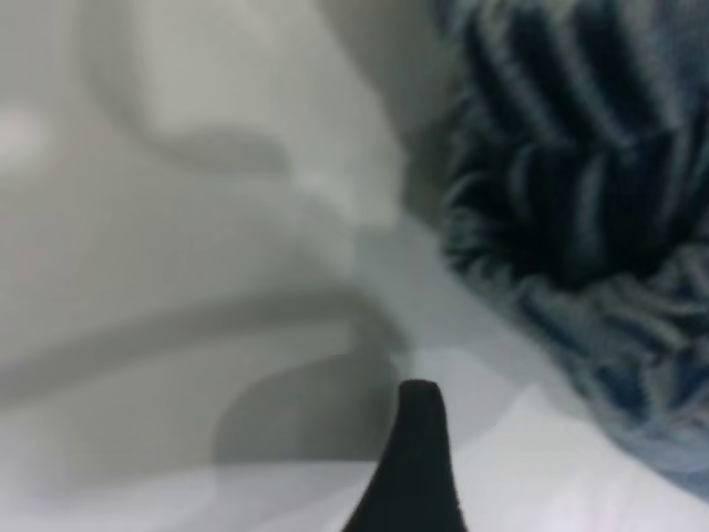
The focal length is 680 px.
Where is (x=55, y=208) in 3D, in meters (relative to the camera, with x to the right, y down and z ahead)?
(-0.044, -0.009, 0.099)

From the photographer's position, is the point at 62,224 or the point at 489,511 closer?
the point at 62,224

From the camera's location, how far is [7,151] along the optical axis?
3.71 inches

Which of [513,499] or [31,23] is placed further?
[513,499]

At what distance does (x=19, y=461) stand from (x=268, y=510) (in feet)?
0.150

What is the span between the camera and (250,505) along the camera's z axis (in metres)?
0.128

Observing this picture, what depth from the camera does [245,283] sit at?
0.116 m

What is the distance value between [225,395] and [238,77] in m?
0.054

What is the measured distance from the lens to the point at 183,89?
0.337 ft

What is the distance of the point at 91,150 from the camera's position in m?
0.099

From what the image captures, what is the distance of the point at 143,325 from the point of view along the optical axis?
0.110 metres

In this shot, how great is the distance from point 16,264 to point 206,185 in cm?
3.0

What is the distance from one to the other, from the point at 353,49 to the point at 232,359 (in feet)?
0.187

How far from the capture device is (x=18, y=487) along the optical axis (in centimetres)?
10.7

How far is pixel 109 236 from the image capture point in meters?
0.104

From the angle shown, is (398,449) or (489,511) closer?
(398,449)

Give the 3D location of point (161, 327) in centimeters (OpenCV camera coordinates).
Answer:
(-3.3, 0.9, 11.1)

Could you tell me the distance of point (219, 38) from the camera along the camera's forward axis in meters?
0.103

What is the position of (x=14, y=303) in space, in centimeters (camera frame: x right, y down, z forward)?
(-5.1, 0.4, 10.0)

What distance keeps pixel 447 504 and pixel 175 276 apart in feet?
0.182
